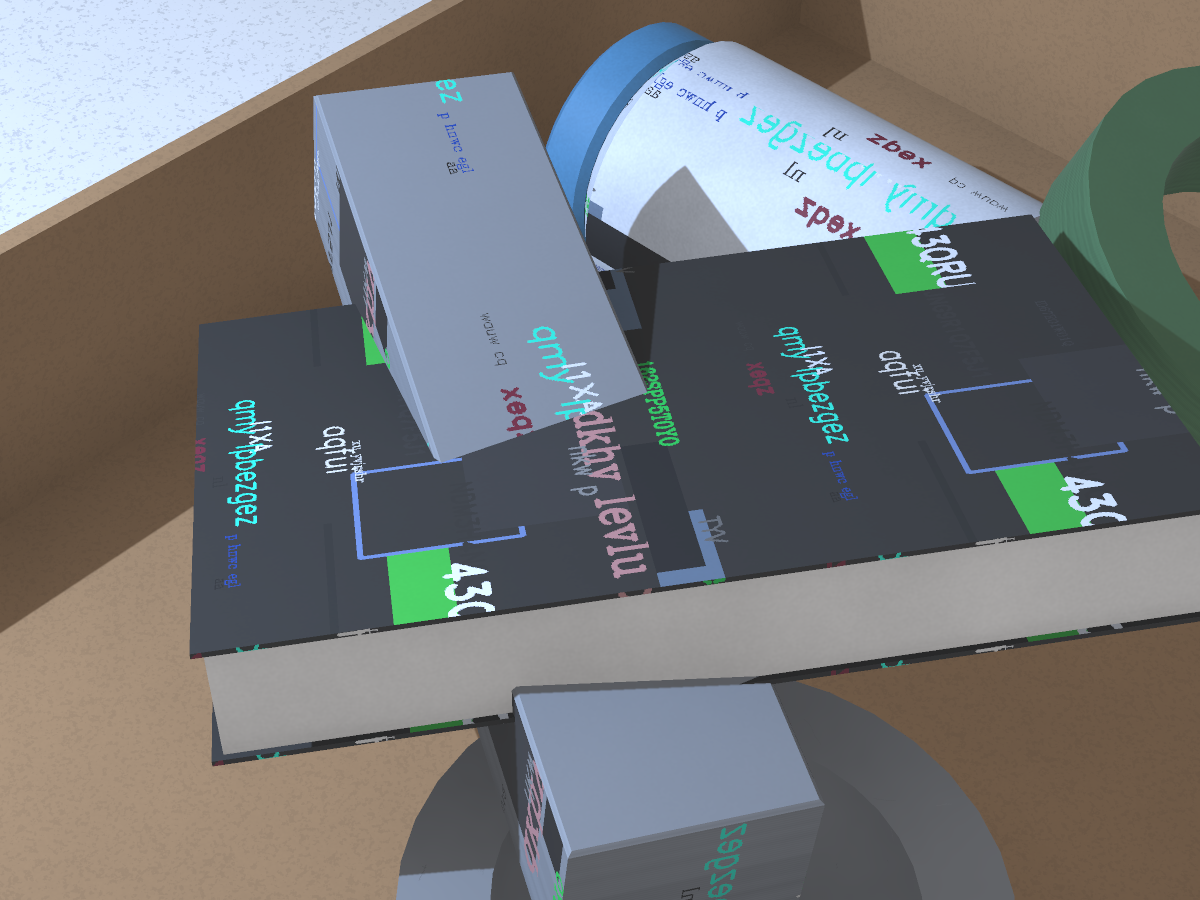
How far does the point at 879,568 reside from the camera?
393mm

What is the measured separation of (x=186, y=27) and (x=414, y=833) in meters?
0.344

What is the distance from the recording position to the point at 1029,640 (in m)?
0.403

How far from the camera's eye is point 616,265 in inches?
22.23

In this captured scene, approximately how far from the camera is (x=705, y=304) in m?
0.474

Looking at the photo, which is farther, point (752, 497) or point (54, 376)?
point (54, 376)

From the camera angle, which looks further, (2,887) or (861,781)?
(2,887)

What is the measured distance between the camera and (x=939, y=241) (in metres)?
0.491

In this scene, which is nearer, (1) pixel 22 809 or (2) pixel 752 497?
(2) pixel 752 497

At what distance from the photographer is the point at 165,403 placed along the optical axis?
557mm

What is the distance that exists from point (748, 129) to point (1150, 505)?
178mm

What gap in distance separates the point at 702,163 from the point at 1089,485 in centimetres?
16.8

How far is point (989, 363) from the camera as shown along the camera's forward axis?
0.443 meters

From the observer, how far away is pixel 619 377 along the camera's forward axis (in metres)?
0.446

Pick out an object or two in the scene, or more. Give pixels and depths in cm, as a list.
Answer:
- book (693,502): 40.9 cm

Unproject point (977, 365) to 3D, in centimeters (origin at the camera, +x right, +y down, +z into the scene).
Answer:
(7.2, -1.6, 44.3)

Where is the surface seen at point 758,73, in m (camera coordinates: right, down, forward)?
(0.038, -0.090, 0.556)

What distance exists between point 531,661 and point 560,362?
76 millimetres
